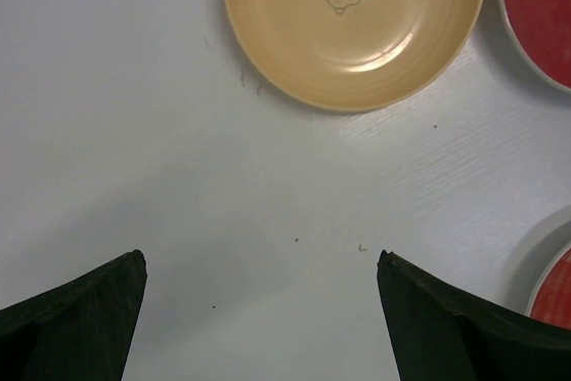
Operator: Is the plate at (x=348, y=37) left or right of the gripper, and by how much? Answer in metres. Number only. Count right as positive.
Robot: 0.066
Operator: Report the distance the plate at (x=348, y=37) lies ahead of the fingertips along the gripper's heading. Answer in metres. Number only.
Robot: 0.236
